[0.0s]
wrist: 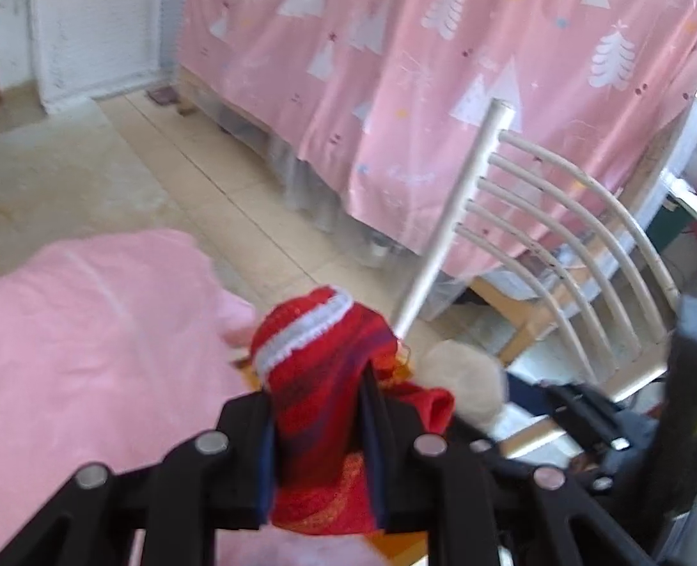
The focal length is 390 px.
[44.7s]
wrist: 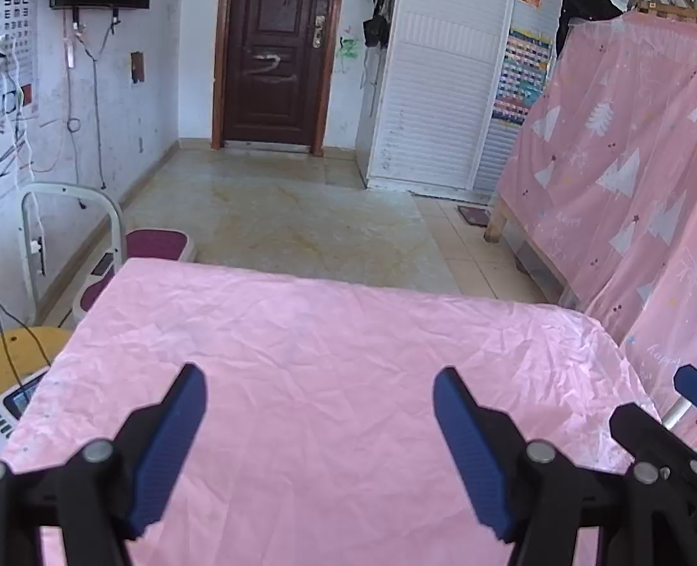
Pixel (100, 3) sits 43 inches from the camera.
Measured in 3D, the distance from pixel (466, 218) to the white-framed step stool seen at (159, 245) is 74 inches.
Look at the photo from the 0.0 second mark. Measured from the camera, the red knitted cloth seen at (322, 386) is 4 inches away.
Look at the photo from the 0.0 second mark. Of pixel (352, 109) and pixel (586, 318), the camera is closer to pixel (586, 318).
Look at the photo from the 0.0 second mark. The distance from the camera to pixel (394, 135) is 44 inches.
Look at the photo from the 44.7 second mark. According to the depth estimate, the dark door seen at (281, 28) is 97 inches from the camera.
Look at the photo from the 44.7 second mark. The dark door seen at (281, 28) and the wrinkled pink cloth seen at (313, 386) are 117 inches apart.
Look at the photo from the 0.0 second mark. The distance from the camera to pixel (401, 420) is 4 inches.
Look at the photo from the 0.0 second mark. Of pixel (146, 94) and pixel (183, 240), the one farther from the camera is pixel (146, 94).
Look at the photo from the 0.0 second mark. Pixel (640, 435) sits 6 inches from the camera.
